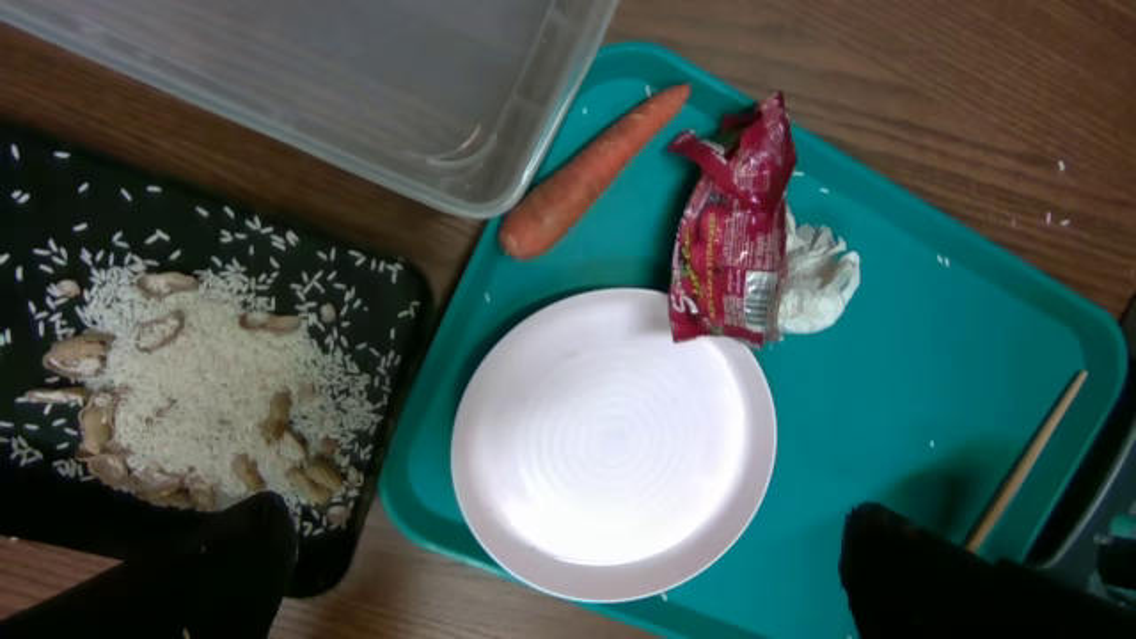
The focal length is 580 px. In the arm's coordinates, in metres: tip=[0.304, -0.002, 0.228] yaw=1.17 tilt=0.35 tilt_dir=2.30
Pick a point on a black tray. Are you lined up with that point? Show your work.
Black tray: at (61, 512)
Where the gripper would land: (503, 321)
Gap right in the picture ~ -0.229 m
Gap up in the picture ~ -0.097 m
Picture right, in the arm's axes = (cos(yaw), sin(yaw)) = (cos(1.17), sin(1.17)) = (0.390, 0.921)
Picture up, in the arm's axes = (-sin(yaw), cos(yaw)) = (-0.921, 0.390)
Move = gap right * picture right + gap up * picture up = -0.229 * (0.390, 0.921) + (-0.097) * (-0.921, 0.390) = (0.000, -0.249) m
Target = tip + move = (0.304, -0.002) + (0.000, -0.249) = (0.304, -0.251) m
Length of the move = sqrt(0.000**2 + (-0.249)**2) = 0.249 m
Lined up (within 0.02 m)? 0.249 >= 0.02, so no
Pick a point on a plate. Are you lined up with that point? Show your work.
Plate: at (613, 453)
Where the gripper would land: (503, 321)
Gap right in the picture ~ 0.063 m
Gap up in the picture ~ -0.077 m
Picture right, in the arm's axes = (cos(yaw), sin(yaw)) = (cos(1.17), sin(1.17)) = (0.390, 0.921)
Picture up, in the arm's axes = (-sin(yaw), cos(yaw)) = (-0.921, 0.390)
Move = gap right * picture right + gap up * picture up = 0.063 * (0.390, 0.921) + (-0.077) * (-0.921, 0.390) = (0.095, 0.028) m
Target = tip + move = (0.304, -0.002) + (0.095, 0.028) = (0.399, 0.026) m
Length of the move = sqrt(0.095**2 + 0.028**2) = 0.099 m
Lined up (within 0.02 m)? 0.099 >= 0.02, so no
